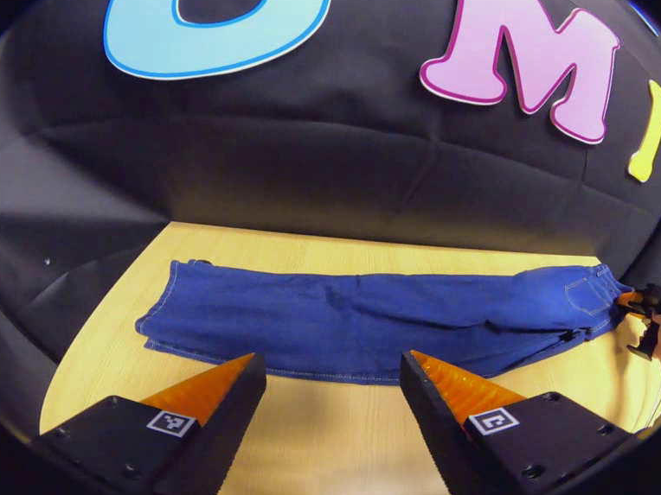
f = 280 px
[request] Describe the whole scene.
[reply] A light wooden table holds a blue denim garment stretched out sideways, with a black backdrop behind it carrying large colorful letters. Two gripper fingers with orange parts and square black-and-white markers reach in from the bottom, and another device with an orange part touches the garment at the right edge.
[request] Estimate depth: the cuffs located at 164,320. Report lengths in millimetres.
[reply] 332
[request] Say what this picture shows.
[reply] A folded pair of blue denim pants lies across a light wooden table, seen from between the black and orange fingers of a gripper.
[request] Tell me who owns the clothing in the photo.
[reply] I can't tell who owns it from the photo.
